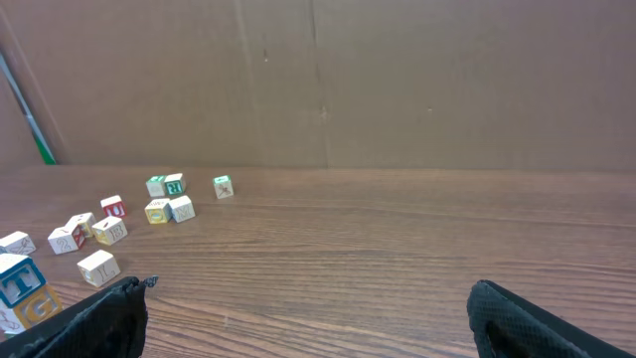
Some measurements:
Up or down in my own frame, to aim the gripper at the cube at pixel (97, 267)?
Down.
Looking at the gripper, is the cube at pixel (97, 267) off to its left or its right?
Left.
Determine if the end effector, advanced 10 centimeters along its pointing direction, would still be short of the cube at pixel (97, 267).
Yep.
